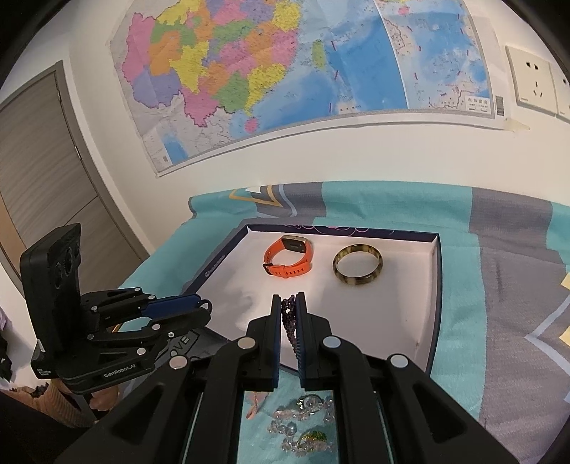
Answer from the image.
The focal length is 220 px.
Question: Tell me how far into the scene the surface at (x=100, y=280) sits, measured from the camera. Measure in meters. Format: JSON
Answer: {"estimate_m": 1.029}

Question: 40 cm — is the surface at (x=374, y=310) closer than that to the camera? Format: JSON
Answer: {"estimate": true}

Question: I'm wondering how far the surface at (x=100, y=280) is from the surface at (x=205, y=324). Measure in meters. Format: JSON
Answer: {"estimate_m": 1.431}

